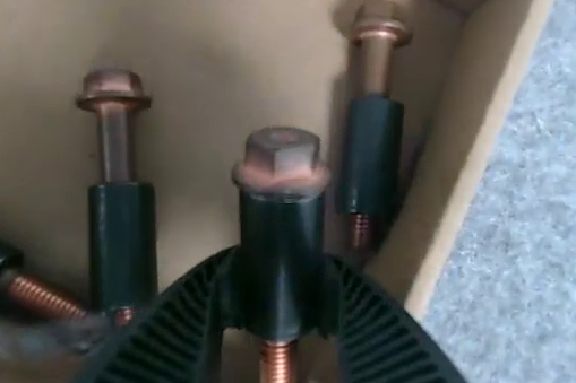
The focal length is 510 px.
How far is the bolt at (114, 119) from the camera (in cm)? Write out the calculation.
True size ~ 3.1 cm
Edges: (114, 70), (114, 181)
Size in pixels = 181 - 70 = 111 px
Distance from the camera = focal length * true size / size in pixels = 510 * 3.1 / 111 = 14.2 cm
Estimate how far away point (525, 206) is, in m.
0.17
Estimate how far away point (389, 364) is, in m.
0.09
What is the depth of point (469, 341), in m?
0.16
